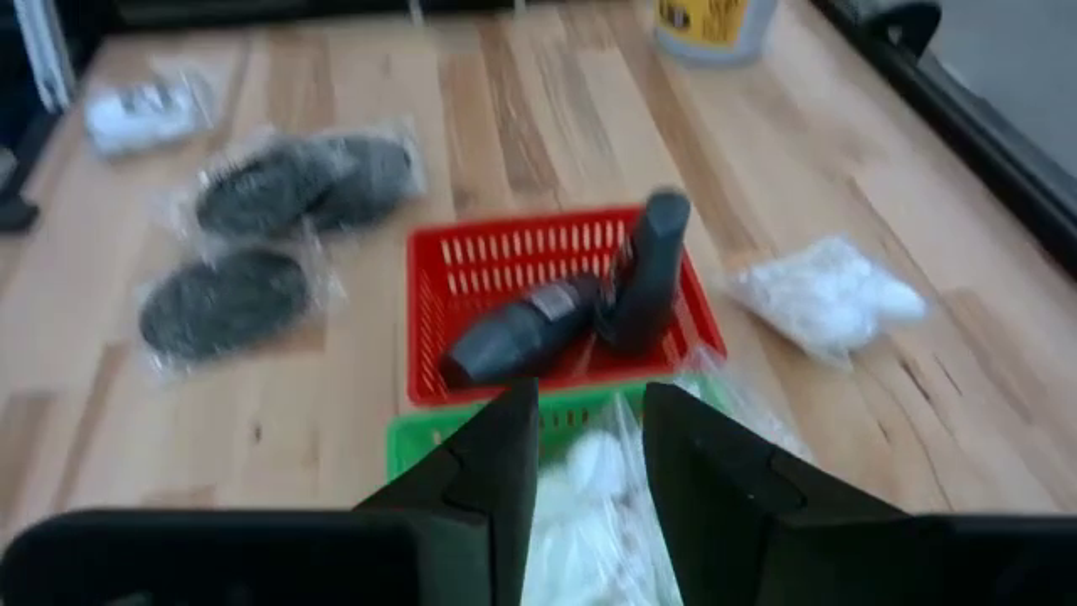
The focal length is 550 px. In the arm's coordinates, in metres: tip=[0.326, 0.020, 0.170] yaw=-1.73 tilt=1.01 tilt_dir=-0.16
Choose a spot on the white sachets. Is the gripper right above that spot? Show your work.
White sachets: pixel (581, 480)
Spot straight below the gripper: (567, 556)
Error right in the picture ≈ 0.007 m
Error up in the picture ≈ 0.030 m
Picture right, in the arm's axes = (cos(yaw), sin(yaw)) = (cos(-1.73), sin(-1.73)) = (-0.159, -0.987)
Picture up, in the arm's axes = (-sin(yaw), cos(yaw)) = (0.987, -0.159)
Move = error right × picture right + error up × picture up = 0.007 × (-0.159, -0.987) + 0.030 × (0.987, -0.159) = (0.028, -0.012) m
Goal = tip + move = (0.326, 0.020) + (0.028, -0.012) = (0.354, 0.008) m
Length of the move = √(0.028² + (-0.012)²) = 0.030 m
Lined up (within 0.02 m)? 0.030 ≥ 0.02, so no
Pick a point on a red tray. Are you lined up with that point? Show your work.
Red tray: pixel (453, 253)
Spot straight below the gripper: (567, 556)
Error right in the picture ≈ -0.062 m
Error up in the picture ≈ 0.170 m
Picture right, in the arm's axes = (cos(yaw), sin(yaw)) = (cos(-1.73), sin(-1.73)) = (-0.159, -0.987)
Picture up, in the arm's axes = (-sin(yaw), cos(yaw)) = (0.987, -0.159)
Move = error right × picture right + error up × picture up = -0.062 × (-0.159, -0.987) + 0.170 × (0.987, -0.159) = (0.178, 0.034) m
Goal = tip + move = (0.326, 0.020) + (0.178, 0.034) = (0.504, 0.054) m
Length of the move = √(0.178² + 0.034²) = 0.181 m
Lined up (within 0.02 m)? 0.181 ≥ 0.02, so no
